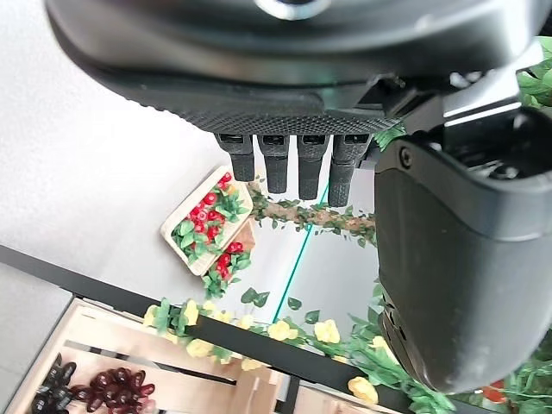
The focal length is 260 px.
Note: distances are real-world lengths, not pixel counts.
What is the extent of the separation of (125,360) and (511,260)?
51.7cm

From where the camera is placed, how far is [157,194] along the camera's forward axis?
2.972 ft

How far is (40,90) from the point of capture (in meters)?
0.56

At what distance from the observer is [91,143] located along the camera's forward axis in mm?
681

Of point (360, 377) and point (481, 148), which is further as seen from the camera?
point (360, 377)

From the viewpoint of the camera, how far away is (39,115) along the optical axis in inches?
22.37

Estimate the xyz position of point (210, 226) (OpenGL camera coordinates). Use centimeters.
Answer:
(-33.5, -3.9, -110.5)

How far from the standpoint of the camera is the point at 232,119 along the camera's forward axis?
0.08m

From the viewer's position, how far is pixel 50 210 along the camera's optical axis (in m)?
0.62

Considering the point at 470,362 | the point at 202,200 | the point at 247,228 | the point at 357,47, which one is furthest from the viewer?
the point at 247,228

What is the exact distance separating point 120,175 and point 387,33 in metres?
0.89

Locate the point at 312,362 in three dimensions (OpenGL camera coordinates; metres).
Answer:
(0.027, -0.165, -0.296)

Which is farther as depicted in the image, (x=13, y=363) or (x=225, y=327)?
(x=13, y=363)

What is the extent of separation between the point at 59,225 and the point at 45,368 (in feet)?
1.53

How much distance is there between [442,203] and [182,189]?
3.448 ft

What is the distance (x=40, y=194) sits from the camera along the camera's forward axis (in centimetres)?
59.9

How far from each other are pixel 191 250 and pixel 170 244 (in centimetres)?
9.3

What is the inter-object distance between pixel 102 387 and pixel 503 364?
50.3cm

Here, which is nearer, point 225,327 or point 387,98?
point 387,98

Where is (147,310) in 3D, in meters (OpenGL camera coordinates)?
(-0.188, -0.124, -0.348)

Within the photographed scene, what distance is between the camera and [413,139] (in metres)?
0.07

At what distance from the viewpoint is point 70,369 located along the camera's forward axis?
356mm

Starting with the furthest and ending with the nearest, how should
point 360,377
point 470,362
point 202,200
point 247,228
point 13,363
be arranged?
point 247,228, point 202,200, point 13,363, point 360,377, point 470,362
